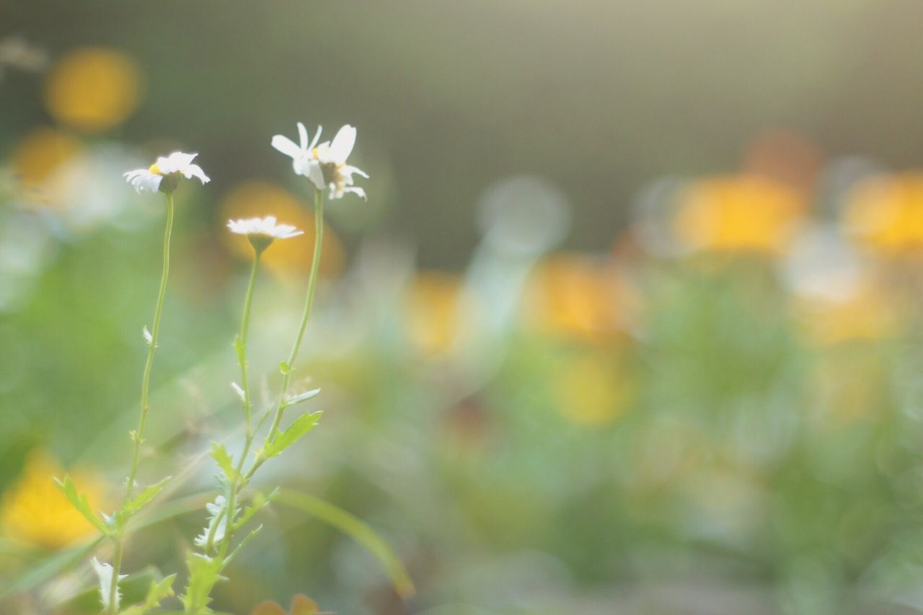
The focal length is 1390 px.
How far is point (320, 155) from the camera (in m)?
0.309
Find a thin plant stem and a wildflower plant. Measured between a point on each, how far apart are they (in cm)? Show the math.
Thin plant stem: at (146, 391), depth ≈ 31.2 cm
Wildflower plant: at (272, 440), depth ≈ 32.4 cm
Offset in the image plane ≈ 2.9 cm
Depth offset = 32.4 − 31.2 = 1.2 cm
Total distance = √(offset in the image plane² + depth offset²) = √(2.9² + 1.2²) = 3.1 cm
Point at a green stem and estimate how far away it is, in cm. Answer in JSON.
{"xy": [247, 413], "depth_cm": 31.5}
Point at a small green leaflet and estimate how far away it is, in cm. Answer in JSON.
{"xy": [288, 435], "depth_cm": 30.8}
